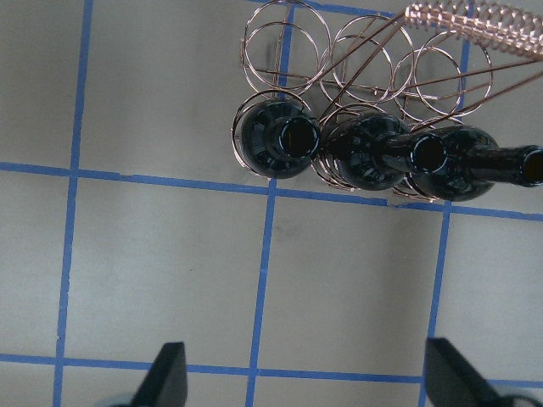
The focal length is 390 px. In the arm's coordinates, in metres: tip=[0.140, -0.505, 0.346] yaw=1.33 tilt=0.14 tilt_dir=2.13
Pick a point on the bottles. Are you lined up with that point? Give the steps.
Bottles: pixel (365, 153)
Where the gripper would land: (258, 246)
Error right in the image ≈ 0.084 m
Error up in the image ≈ 0.098 m
Image right, in the arm's axes = (cos(yaw), sin(yaw)) = (cos(1.33), sin(1.33)) = (0.238, 0.971)
Image up, in the arm's axes = (-sin(yaw), cos(yaw)) = (-0.971, 0.238)
Move = error right × image right + error up × image up = 0.084 × (0.238, 0.971) + 0.098 × (-0.971, 0.238) = (-0.075, 0.105) m
Target = tip + move = (0.140, -0.505) + (-0.075, 0.105) = (0.065, -0.400) m
Distance to move = √((-0.075)² + 0.105²) = 0.129 m
Lined up (within 0.02 m)? 0.129 ≥ 0.02, so no
